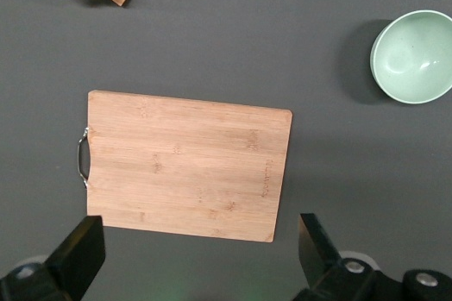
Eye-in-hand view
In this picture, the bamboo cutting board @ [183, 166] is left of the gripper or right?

left

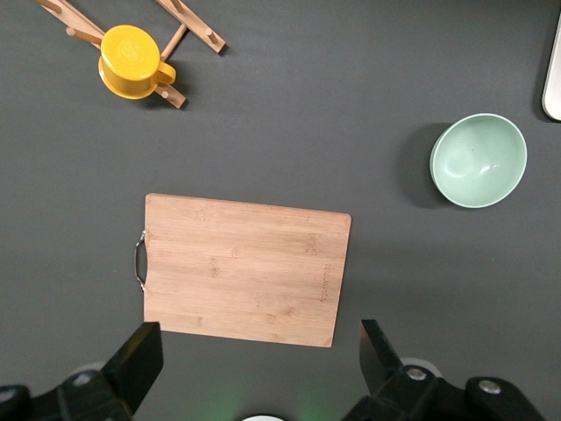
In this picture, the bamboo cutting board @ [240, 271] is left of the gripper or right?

left

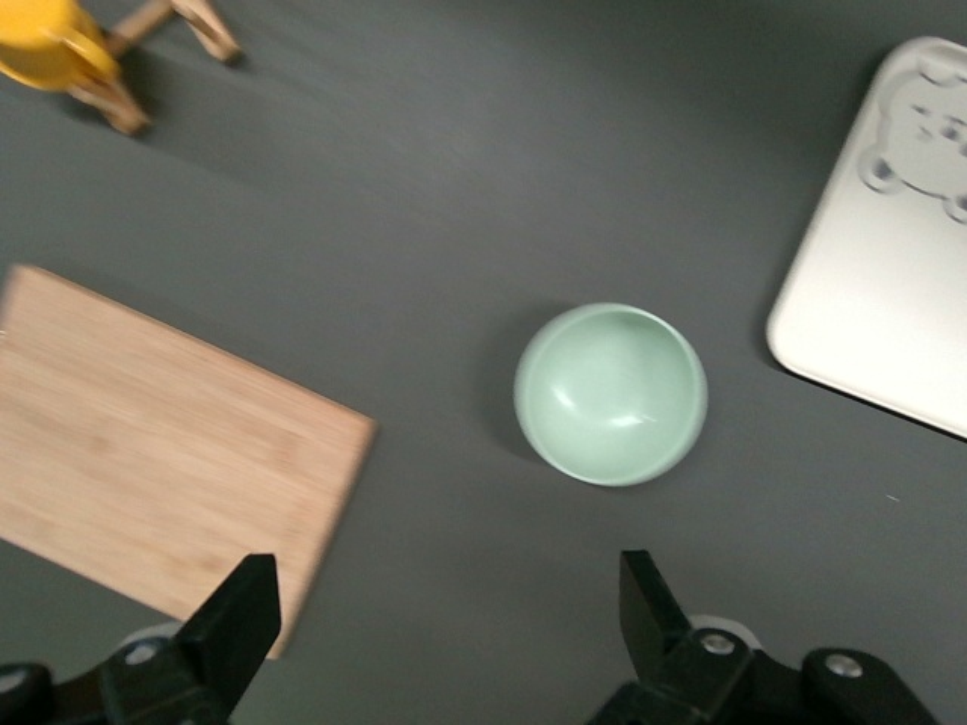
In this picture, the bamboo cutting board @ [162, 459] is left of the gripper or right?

left

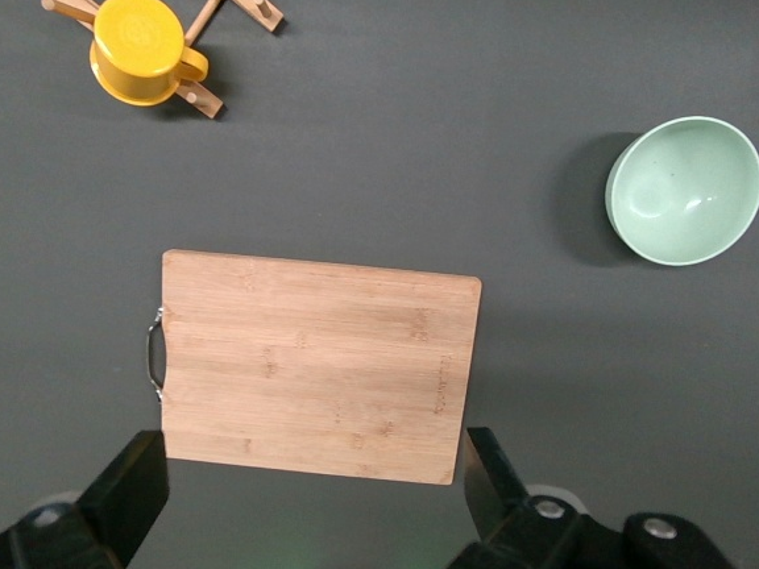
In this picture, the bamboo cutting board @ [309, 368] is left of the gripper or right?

left

